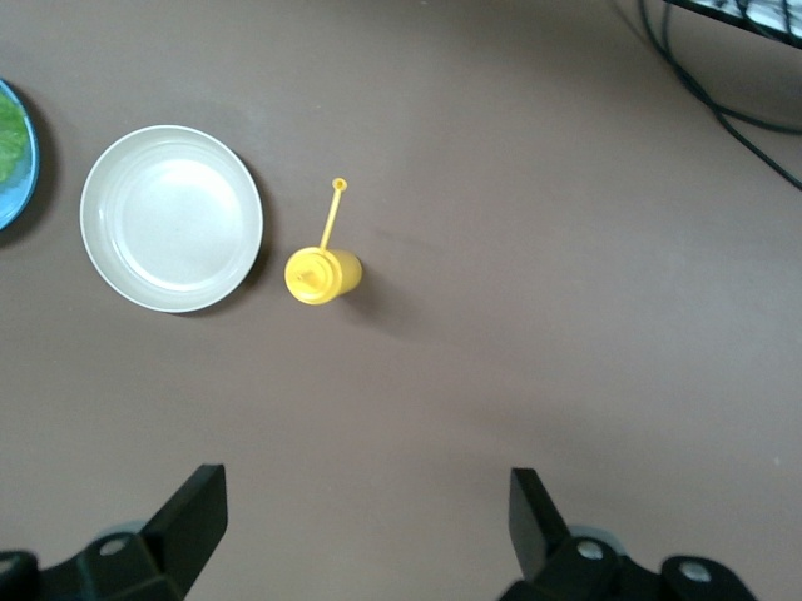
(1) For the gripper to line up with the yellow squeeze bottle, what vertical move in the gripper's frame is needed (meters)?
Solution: Up 0.055 m
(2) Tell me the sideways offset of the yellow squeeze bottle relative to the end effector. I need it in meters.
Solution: Left 0.056 m
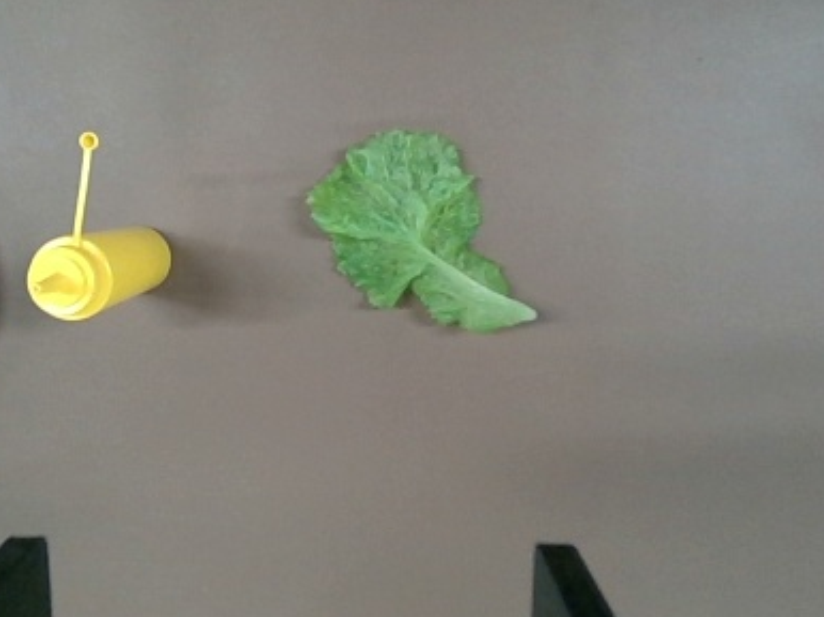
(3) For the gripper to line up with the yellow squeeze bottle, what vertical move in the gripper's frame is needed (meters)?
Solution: Up 0.019 m
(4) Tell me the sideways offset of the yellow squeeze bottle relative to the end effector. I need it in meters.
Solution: Left 0.136 m
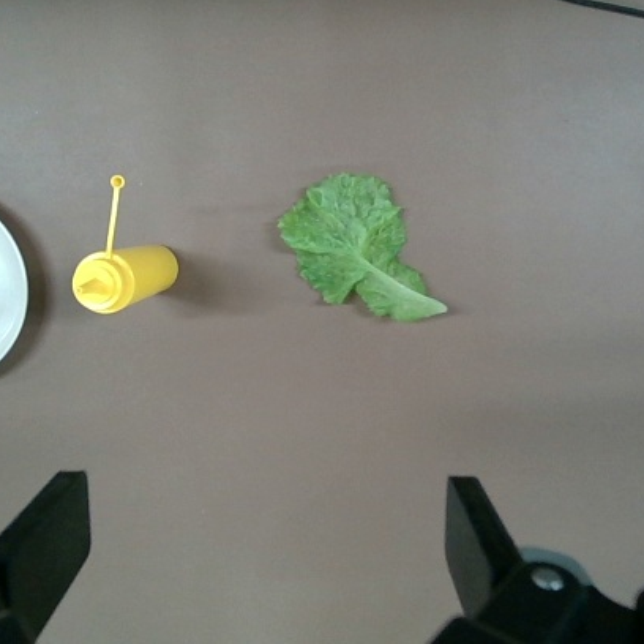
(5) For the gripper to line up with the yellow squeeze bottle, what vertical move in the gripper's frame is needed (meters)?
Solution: Up 0.016 m
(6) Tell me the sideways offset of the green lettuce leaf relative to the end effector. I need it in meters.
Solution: Right 0.045 m
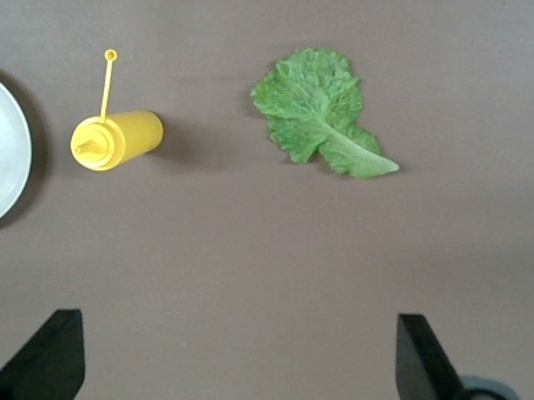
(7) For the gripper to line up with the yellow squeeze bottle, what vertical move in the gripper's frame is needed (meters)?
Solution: Up 0.017 m
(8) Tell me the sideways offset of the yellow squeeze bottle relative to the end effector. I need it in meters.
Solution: Left 0.134 m
